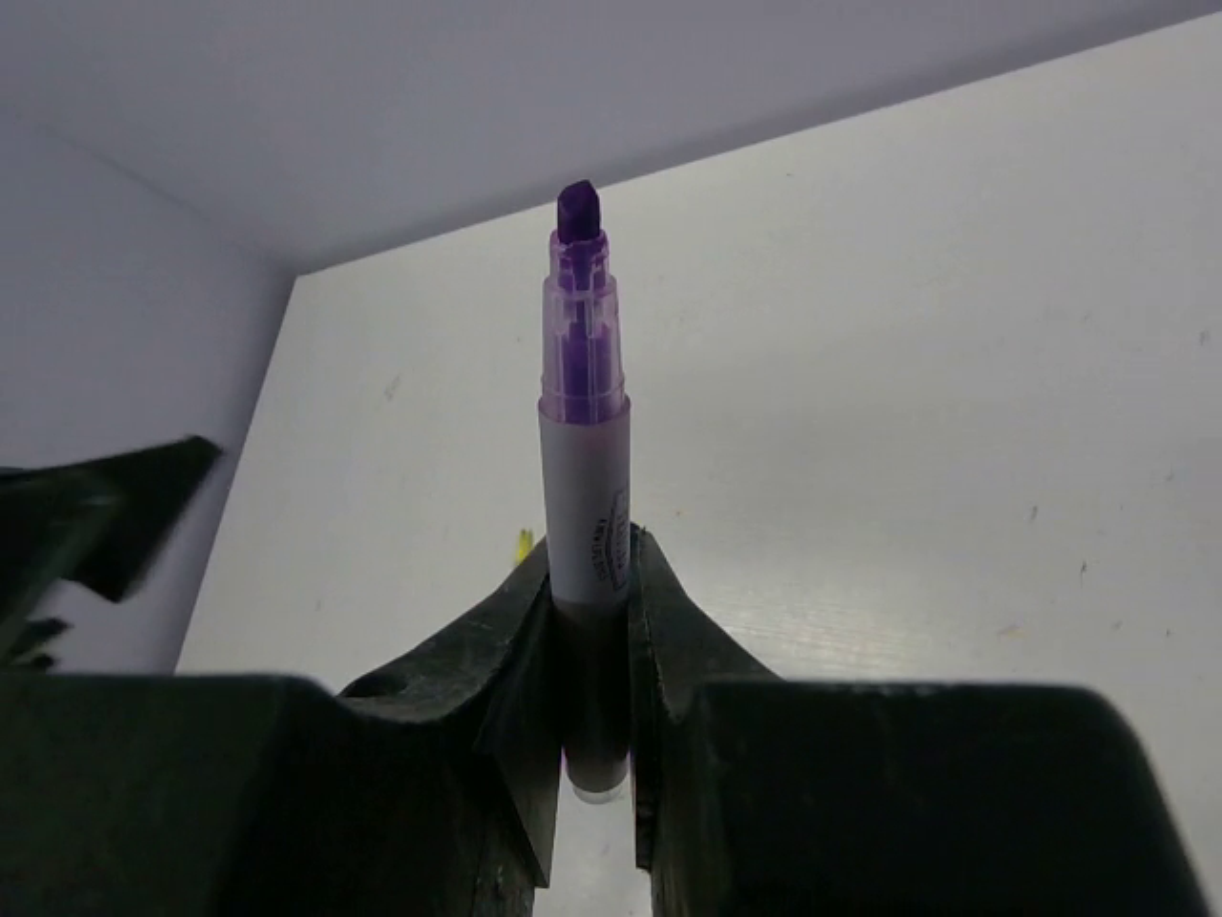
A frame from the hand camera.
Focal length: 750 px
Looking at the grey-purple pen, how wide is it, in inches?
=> 0.4 inches
